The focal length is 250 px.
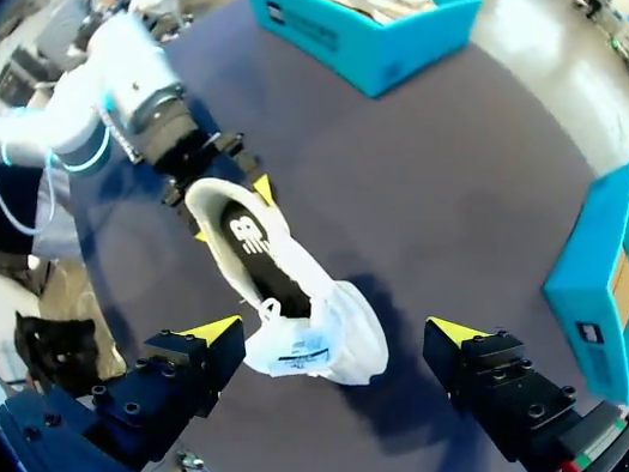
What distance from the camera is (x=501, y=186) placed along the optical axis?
0.303 meters

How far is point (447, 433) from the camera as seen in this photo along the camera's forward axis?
25.6 cm

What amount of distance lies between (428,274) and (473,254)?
7.5 cm

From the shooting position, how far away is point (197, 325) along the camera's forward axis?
13.01 inches

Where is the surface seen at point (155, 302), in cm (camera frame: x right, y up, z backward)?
(-26.4, -10.9, -34.5)

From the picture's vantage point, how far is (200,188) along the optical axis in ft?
0.759

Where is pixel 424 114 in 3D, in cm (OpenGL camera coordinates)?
(17.0, 19.2, -33.6)

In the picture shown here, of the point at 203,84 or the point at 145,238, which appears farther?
the point at 203,84

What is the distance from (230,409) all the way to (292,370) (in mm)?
266

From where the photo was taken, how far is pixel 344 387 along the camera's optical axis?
0.960ft

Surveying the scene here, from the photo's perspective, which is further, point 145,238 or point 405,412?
point 145,238

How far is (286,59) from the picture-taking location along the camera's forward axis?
0.388 m

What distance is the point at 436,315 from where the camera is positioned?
0.957ft

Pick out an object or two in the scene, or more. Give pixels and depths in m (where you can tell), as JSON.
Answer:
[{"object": "shoe", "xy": [277, 296]}, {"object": "dark insole", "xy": [253, 241], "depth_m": 0.295}]

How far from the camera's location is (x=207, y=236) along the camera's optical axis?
0.859ft

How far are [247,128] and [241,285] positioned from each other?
10.03 inches

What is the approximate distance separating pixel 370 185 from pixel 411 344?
0.724ft
